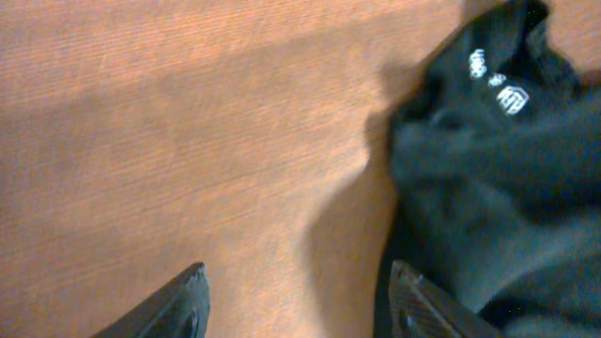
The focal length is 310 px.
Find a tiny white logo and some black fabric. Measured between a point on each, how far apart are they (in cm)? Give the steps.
Tiny white logo: pixel (479, 69), depth ≈ 24.1 cm
Black fabric: pixel (495, 140), depth ≈ 24.4 cm
Gap in the image plane ≈ 5.8 cm
Depth gap = 24.4 - 24.1 = 0.3 cm
Straight-line distance = sqrt(gap in the image plane^2 + depth gap^2) = sqrt(5.8^2 + 0.3^2) = 5.8 cm
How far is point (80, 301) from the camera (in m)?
0.177
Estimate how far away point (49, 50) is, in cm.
18.0
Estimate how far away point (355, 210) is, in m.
0.226
